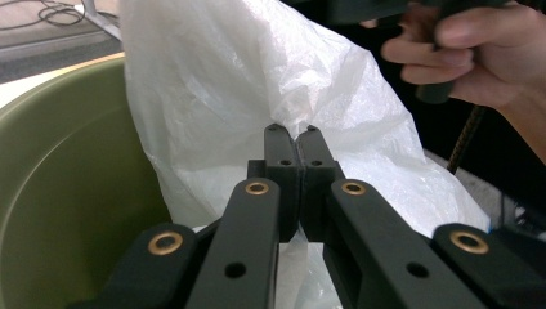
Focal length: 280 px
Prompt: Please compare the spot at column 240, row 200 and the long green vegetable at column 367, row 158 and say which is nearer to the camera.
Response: I can't see the long green vegetable here.

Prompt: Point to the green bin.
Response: column 58, row 168

